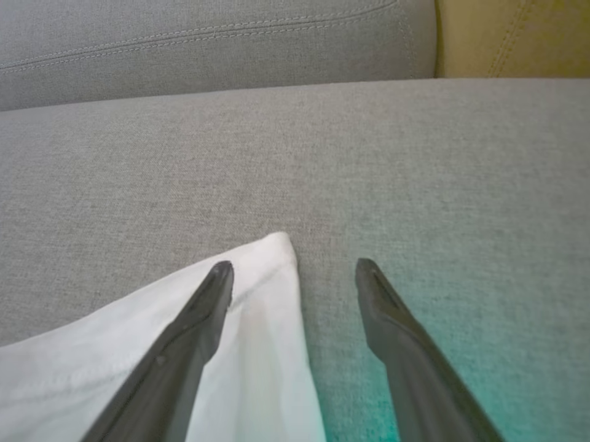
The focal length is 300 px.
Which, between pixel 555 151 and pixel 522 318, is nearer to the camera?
pixel 522 318

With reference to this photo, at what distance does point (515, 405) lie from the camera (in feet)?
0.279

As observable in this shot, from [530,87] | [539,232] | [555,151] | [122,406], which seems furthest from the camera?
[530,87]

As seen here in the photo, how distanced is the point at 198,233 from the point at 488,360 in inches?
4.57

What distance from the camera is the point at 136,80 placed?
31.8 cm

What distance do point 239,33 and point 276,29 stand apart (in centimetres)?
3.4

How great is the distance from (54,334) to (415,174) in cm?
16.0

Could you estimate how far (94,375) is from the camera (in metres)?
0.098

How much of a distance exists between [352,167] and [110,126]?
149mm

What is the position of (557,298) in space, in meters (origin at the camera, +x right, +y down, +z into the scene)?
(0.089, 0.026, 0.100)

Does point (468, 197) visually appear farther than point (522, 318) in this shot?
Yes

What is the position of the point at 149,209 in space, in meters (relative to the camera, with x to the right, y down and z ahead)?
(-0.068, -0.005, 0.140)

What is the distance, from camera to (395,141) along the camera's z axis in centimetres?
14.7

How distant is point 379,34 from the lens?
0.287 meters

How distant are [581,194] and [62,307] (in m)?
0.215

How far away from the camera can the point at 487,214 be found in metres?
0.120

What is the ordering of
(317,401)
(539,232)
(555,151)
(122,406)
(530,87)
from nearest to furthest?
(122,406) → (317,401) → (539,232) → (555,151) → (530,87)

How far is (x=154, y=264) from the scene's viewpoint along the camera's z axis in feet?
0.406

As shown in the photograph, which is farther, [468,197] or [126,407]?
[468,197]

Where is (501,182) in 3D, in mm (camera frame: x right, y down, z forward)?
(86, -16, 128)

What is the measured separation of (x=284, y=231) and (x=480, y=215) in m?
0.077

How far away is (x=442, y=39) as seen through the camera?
0.317 meters

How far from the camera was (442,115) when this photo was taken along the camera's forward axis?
0.155 m
